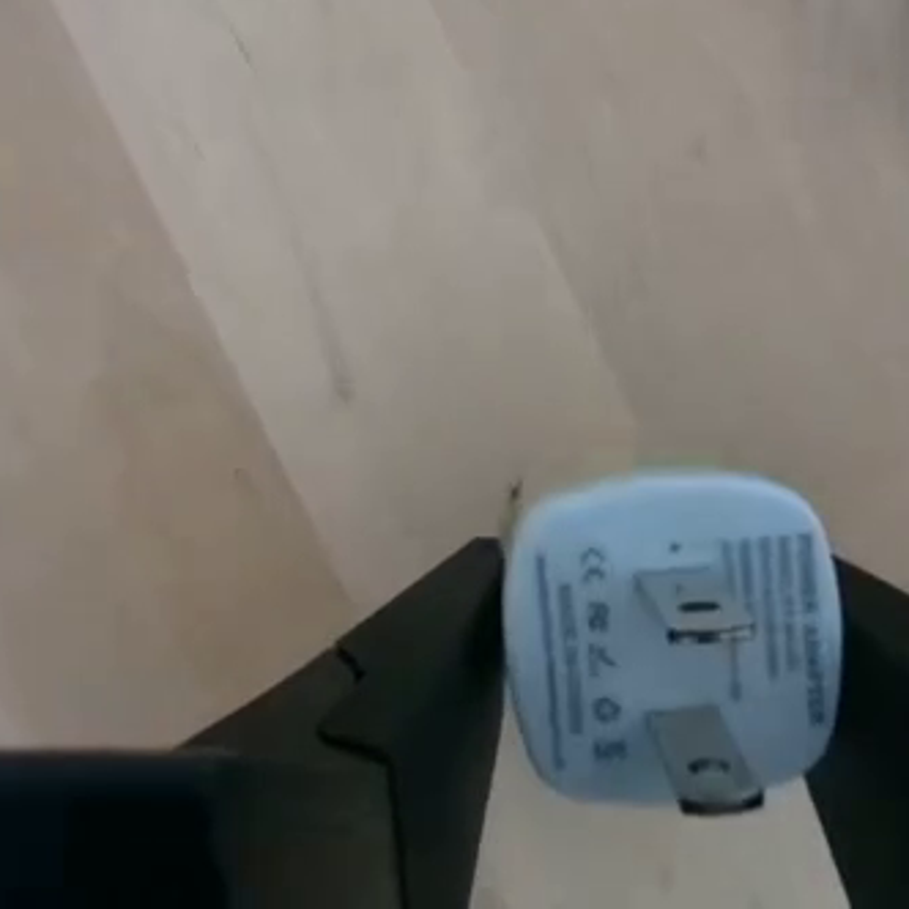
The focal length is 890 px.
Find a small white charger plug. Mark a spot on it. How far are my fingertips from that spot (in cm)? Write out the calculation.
Where the fingertips would meet: at (634, 571), depth ≈ 10.9 cm
Small white charger plug: at (661, 642), depth ≈ 7.8 cm
Ahead = object depth − fingertip depth = 7.8 − 10.9 = -3.1 cm
Right of the fingertips ≈ -0.1 cm
Down from the fingertips ≈ 0.1 cm
Total distance = √(ahead² + right² + down²) = √((-3.1)² + (-0.1)² + 0.1²) = 3.1 cm
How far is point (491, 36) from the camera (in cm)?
12.2
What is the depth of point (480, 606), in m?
0.085
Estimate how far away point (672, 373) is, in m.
0.125
